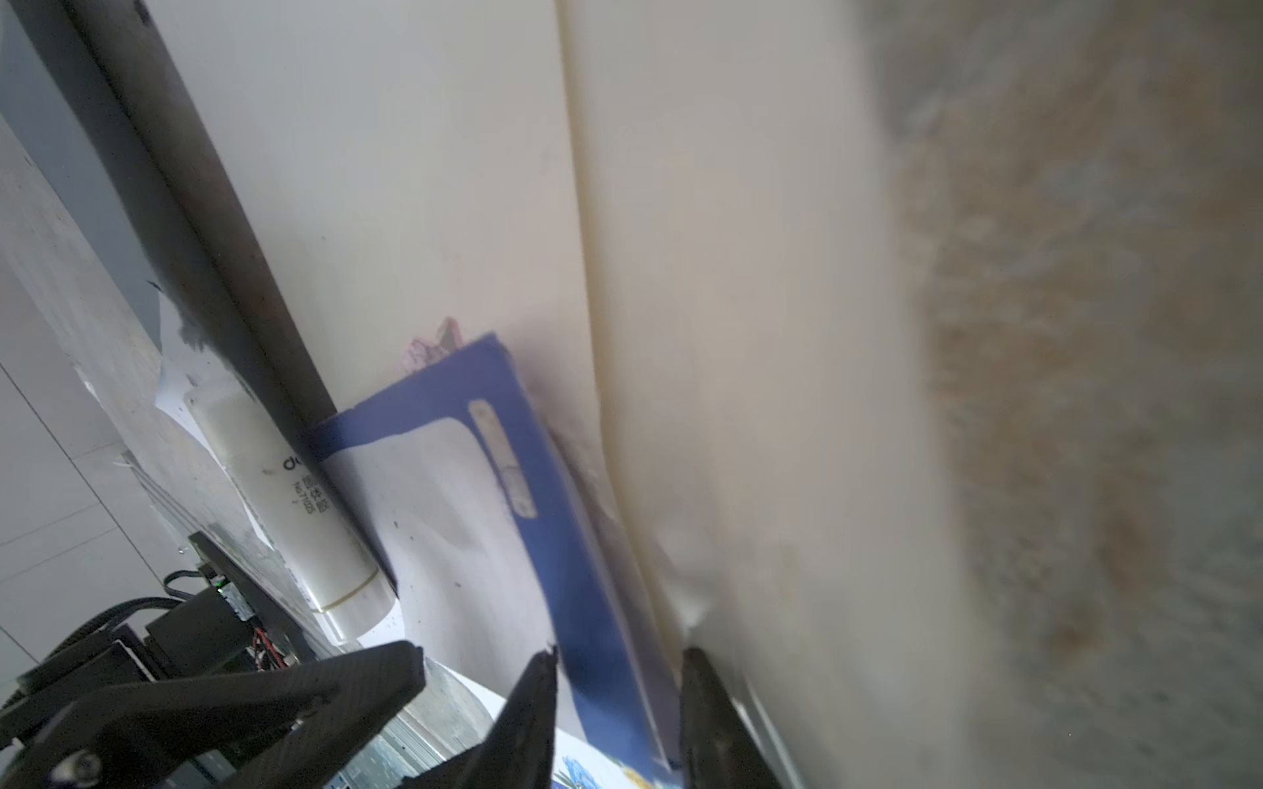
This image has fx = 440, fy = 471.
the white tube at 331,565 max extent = 4in
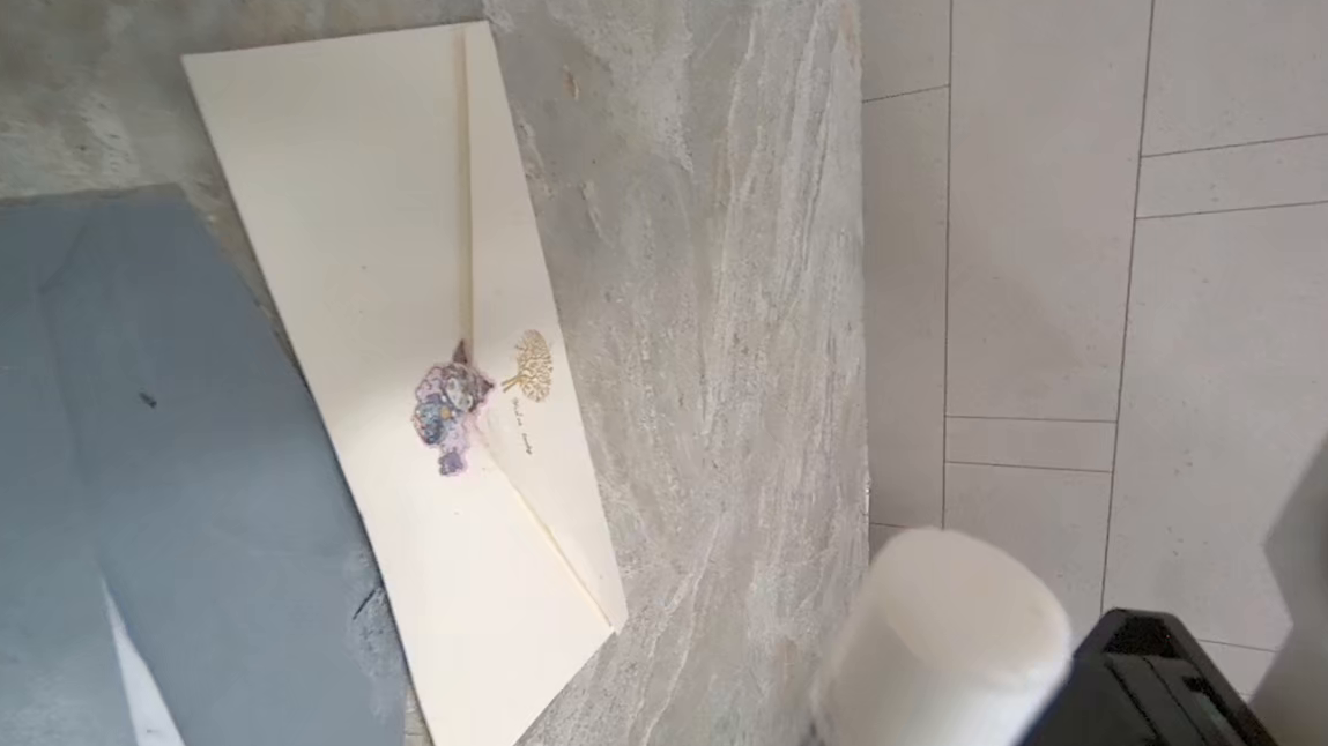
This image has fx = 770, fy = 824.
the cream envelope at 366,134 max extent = 9in
